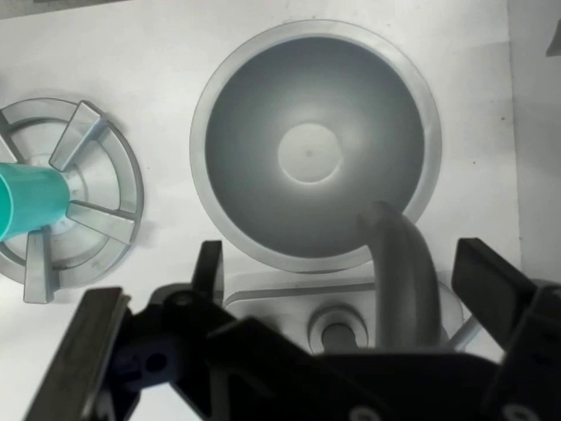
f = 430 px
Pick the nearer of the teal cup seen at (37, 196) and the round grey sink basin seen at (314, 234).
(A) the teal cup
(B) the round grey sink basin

A

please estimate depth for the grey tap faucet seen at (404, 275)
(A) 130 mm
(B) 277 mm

A

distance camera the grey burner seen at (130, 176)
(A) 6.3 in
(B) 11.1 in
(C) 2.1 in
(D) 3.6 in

B

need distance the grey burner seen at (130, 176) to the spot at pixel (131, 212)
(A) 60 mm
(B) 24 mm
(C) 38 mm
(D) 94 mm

B

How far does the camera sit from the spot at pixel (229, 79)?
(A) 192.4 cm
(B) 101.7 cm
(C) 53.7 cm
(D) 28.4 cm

D

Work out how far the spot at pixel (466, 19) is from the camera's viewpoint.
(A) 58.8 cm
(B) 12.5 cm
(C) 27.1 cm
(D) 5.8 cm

C

